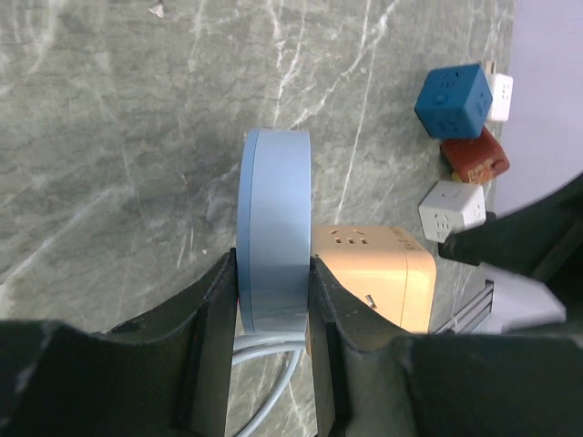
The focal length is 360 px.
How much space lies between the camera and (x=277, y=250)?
0.132 meters

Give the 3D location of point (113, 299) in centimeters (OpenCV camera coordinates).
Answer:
(-11.2, 5.0, 22.4)

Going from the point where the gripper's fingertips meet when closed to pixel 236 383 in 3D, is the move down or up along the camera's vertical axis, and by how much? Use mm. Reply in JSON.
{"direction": "down", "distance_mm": 123}

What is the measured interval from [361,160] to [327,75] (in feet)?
0.311

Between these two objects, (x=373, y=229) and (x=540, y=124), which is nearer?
(x=373, y=229)

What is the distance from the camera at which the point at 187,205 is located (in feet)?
0.811

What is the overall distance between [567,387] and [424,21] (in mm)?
459

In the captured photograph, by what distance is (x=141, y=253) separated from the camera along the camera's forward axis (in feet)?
0.760

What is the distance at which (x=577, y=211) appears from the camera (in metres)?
0.213

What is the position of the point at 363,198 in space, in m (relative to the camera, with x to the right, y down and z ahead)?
(0.078, -0.023, 0.381)

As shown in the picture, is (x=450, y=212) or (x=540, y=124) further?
(x=540, y=124)

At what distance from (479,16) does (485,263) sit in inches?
16.71

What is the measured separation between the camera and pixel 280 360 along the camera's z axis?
34.0 cm

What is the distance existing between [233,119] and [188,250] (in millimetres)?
100

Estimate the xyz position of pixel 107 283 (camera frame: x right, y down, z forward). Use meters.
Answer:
(-0.114, 0.039, 0.221)

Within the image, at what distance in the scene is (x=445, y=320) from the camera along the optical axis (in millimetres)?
600

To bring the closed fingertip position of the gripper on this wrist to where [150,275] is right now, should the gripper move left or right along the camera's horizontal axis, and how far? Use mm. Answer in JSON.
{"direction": "left", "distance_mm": 88}

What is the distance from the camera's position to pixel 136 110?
214 mm

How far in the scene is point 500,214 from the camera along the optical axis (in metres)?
0.673

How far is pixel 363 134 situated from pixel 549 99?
429mm

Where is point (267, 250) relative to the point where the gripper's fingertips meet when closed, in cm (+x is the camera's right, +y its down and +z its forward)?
(-0.2, -0.7, -1.8)

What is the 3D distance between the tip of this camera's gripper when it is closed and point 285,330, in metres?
0.029

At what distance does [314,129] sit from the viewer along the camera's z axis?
0.316 meters

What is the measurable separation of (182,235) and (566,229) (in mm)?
248

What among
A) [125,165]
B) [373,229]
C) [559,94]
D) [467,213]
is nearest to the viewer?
[373,229]

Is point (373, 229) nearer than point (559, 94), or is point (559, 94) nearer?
point (373, 229)

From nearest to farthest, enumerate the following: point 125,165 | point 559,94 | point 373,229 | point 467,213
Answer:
point 373,229 → point 125,165 → point 467,213 → point 559,94
